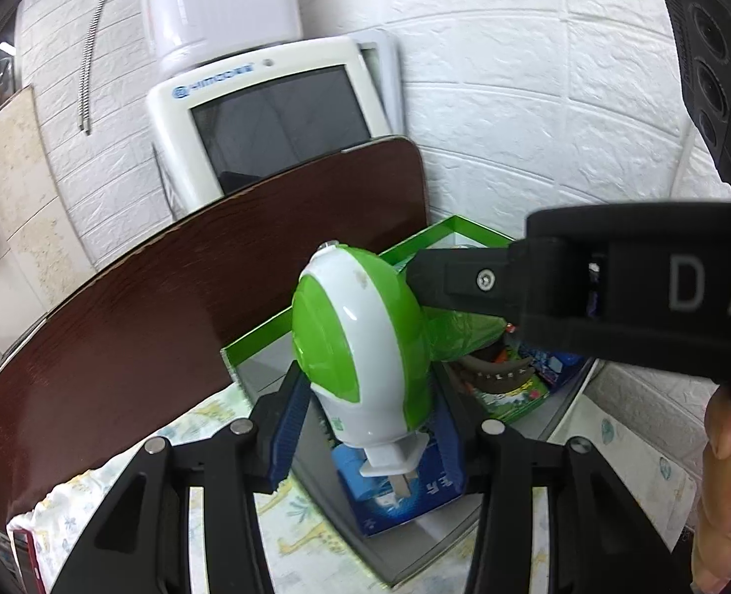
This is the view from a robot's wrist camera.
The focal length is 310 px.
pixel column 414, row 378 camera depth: 9.6 centimeters
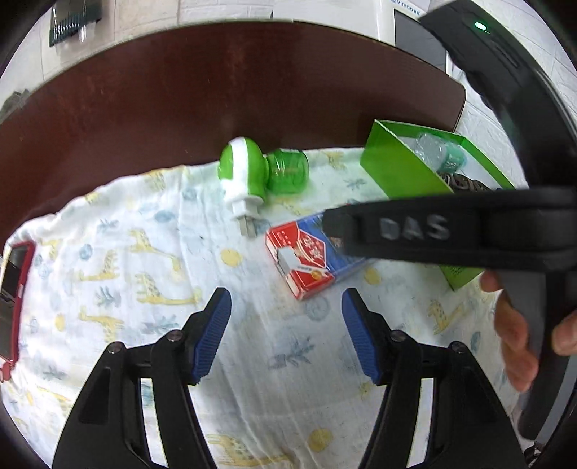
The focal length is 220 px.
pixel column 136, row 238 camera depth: 17.1 centimeters
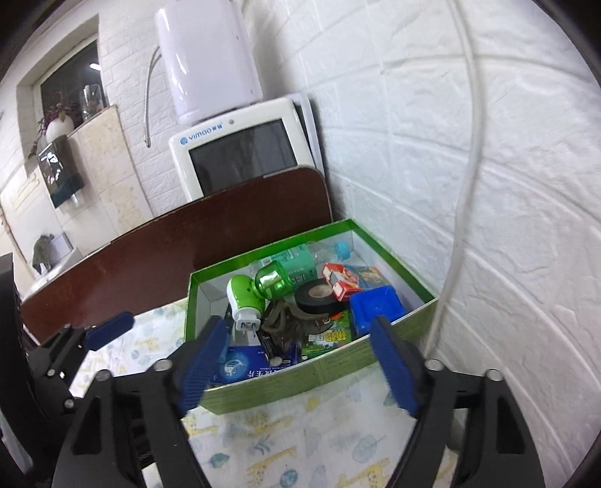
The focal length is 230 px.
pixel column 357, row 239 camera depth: 36.8 centimeters
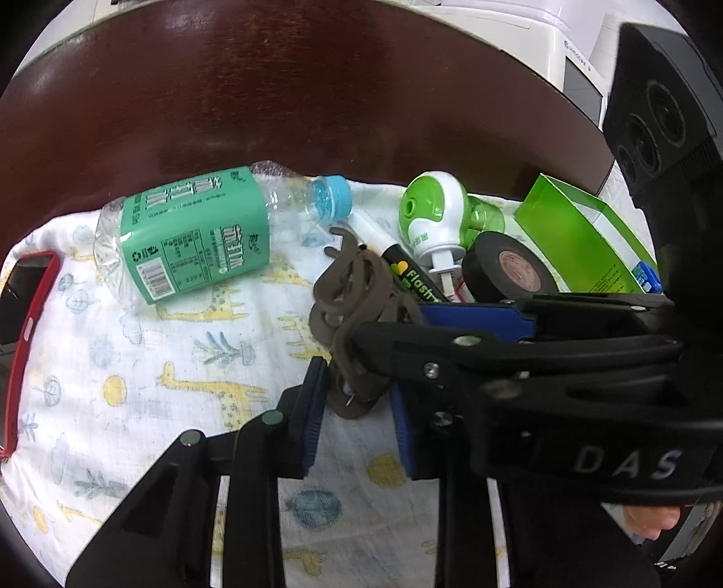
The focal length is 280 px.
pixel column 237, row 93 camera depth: 12.1 centimeters
